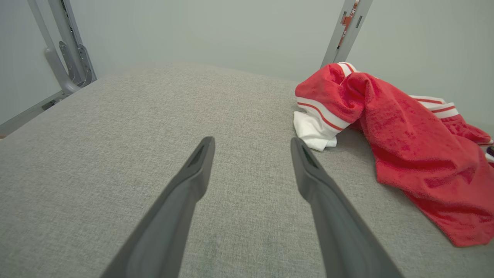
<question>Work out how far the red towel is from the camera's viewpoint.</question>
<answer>Maybe 0.193 m.</answer>
